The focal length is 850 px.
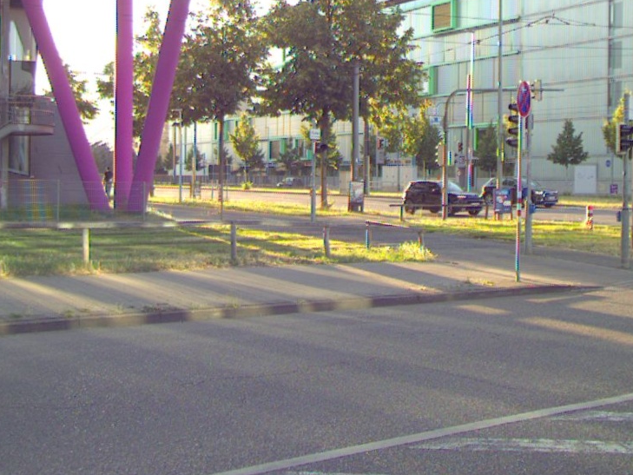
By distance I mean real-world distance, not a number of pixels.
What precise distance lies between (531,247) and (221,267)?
9.07 meters

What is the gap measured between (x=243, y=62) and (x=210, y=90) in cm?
240

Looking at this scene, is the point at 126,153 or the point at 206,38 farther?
the point at 206,38

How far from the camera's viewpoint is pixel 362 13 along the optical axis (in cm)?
3790

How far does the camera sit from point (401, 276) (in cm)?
1352

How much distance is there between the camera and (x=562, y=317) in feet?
34.1

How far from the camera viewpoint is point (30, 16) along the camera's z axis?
30101 mm

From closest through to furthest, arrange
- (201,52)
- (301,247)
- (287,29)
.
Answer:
(301,247) → (287,29) → (201,52)

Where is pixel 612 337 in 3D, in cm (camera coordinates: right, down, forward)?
(298, 96, 887)

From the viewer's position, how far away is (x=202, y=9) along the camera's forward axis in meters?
48.4

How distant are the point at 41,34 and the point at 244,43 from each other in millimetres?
17820

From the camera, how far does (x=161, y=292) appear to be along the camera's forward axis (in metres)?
11.2

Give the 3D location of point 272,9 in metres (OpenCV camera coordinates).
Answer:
(-2.15, -10.45, 40.07)

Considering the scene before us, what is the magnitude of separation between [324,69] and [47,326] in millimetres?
30118

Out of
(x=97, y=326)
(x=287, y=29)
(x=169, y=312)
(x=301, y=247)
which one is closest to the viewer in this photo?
(x=97, y=326)

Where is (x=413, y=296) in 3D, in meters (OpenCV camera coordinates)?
(1.36, 0.80, 12.23)

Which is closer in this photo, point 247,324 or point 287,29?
point 247,324

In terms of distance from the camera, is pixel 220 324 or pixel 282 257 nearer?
pixel 220 324

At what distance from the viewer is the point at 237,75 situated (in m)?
48.3

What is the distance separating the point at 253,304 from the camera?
1082 cm

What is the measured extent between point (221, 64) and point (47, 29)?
60.8ft

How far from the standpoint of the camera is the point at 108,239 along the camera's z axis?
19.2m

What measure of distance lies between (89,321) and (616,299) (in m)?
7.19
